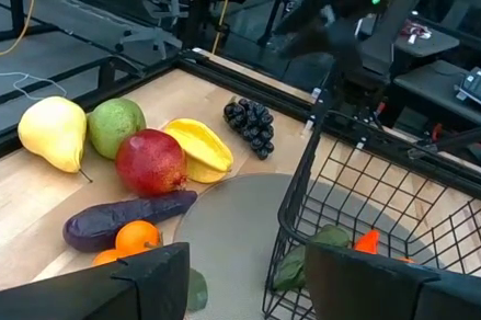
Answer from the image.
<question>What gripper opening do I need for the red apple?
[a] 143 mm [b] 86 mm [c] 238 mm [d] 51 mm</question>
<answer>b</answer>
<question>To grasp the pear located at (54, 120), what opening width is needed?
[a] 80 mm [b] 45 mm</question>
<answer>a</answer>
<question>Could you estimate how far the pear located at (54, 120) is from the camera?
[a] 429 mm [b] 907 mm [c] 1916 mm</question>
<answer>a</answer>
<question>For the purple eggplant and the red apple, which is farther from the camera?
[a] the red apple [b] the purple eggplant</question>
<answer>a</answer>
